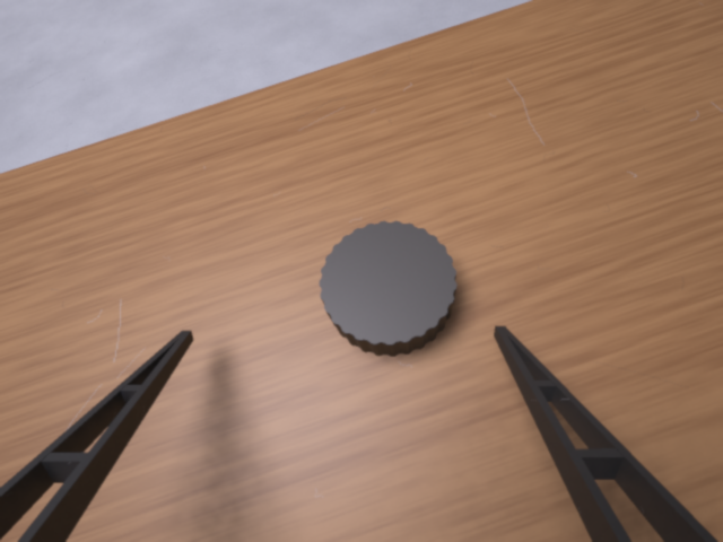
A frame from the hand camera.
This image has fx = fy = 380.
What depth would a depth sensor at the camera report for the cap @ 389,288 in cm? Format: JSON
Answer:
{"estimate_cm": 13.4}
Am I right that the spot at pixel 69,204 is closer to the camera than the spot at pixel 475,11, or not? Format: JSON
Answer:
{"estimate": true}
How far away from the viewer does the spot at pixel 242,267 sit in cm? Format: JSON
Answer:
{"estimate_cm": 16.6}
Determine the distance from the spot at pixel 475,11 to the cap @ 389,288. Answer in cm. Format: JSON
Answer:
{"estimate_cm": 19.8}
